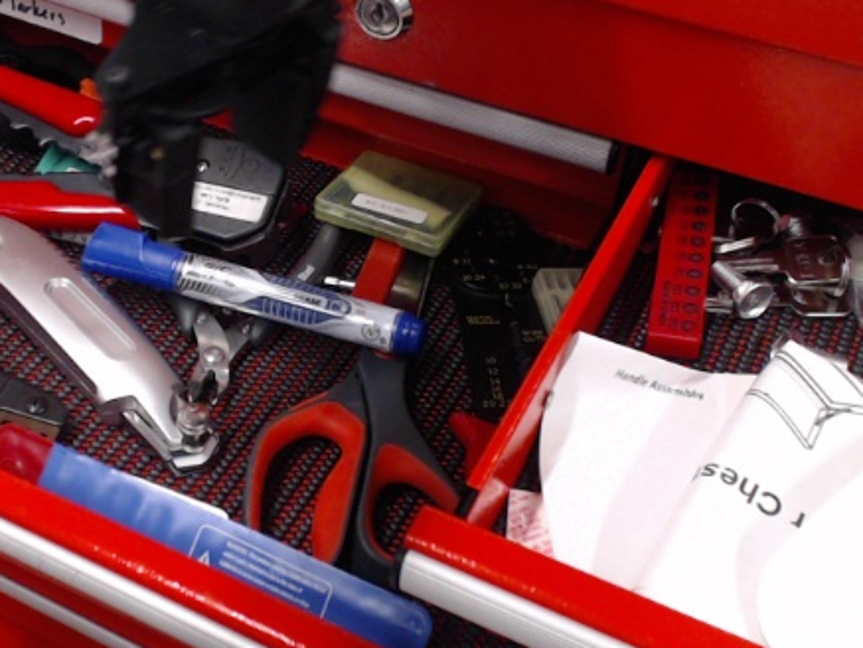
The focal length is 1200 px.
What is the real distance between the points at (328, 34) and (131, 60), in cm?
7.2
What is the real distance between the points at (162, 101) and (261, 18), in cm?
3.5
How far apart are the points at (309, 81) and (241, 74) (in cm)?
3.0
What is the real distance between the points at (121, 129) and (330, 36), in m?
0.078
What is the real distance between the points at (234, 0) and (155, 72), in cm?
2.7
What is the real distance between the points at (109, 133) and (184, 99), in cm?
2.6
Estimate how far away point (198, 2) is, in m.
0.320
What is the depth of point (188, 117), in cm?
33.0
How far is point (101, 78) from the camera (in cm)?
30.6
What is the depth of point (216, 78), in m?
0.341
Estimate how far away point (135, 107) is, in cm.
31.9
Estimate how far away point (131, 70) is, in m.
0.310
